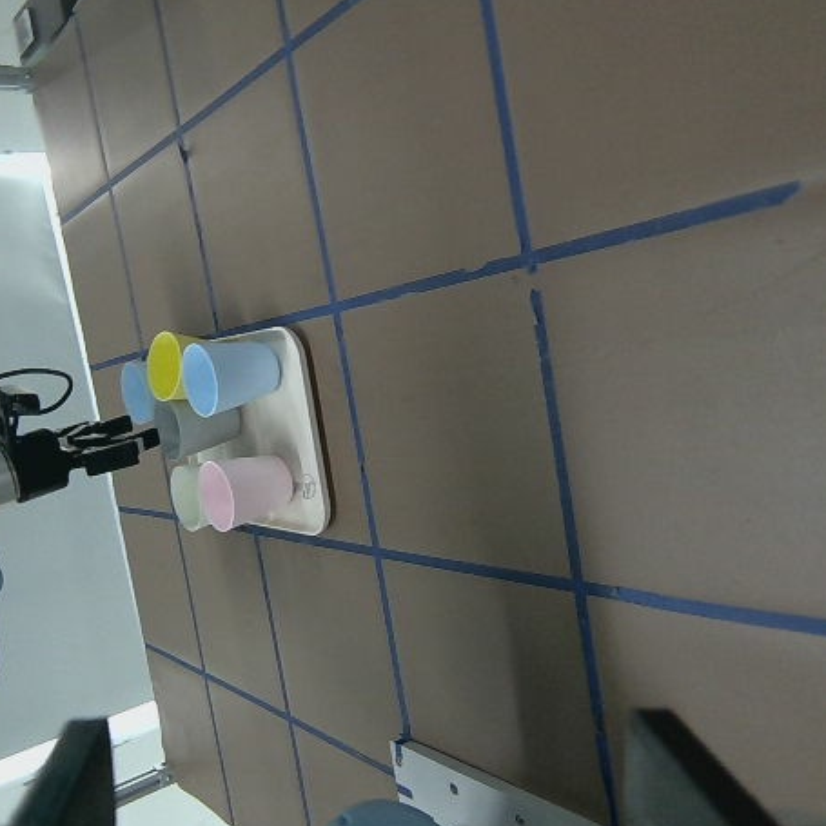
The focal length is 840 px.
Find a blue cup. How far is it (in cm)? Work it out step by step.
Pixel: (229, 374)
Opposite edges: (184, 379), (280, 379)
Size in the image = 280 - 184 = 96 px
Real size ≈ 10.1 cm
Depth = focal length * real size / size in the image = 840 * 10.1 / 96 = 88.4 cm
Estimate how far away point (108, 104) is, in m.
1.138
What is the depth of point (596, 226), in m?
0.542
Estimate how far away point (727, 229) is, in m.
0.472
